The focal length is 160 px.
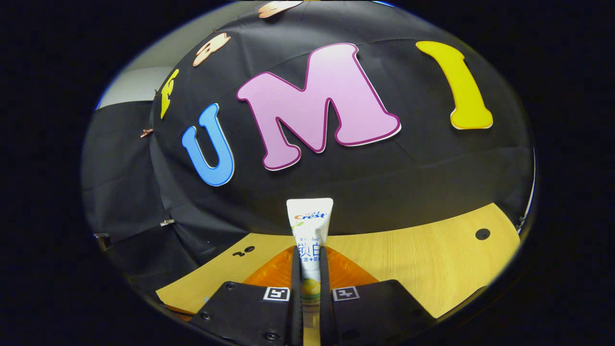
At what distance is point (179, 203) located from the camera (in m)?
0.656

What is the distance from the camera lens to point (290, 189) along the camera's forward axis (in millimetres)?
437

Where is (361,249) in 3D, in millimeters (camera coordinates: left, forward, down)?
(-155, 391, 240)

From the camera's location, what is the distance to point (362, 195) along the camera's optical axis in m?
0.375

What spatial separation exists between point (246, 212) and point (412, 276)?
603 millimetres

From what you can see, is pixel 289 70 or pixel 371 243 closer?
pixel 289 70

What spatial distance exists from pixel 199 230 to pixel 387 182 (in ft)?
3.154

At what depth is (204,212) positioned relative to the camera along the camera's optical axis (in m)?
0.689

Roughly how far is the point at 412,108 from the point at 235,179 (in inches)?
22.11

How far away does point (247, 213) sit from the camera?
577mm

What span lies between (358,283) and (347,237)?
450 millimetres

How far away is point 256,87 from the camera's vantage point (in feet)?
1.078

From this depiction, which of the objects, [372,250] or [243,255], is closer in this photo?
[372,250]

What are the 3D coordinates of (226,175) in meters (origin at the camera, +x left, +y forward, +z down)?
(0.289, 0.489, -0.008)

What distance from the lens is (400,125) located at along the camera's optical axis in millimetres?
269

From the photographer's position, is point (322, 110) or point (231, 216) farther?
point (231, 216)

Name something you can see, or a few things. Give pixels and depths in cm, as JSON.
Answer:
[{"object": "toothpaste", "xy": [309, 230], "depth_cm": 13.6}]

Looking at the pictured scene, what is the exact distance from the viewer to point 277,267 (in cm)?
9.4
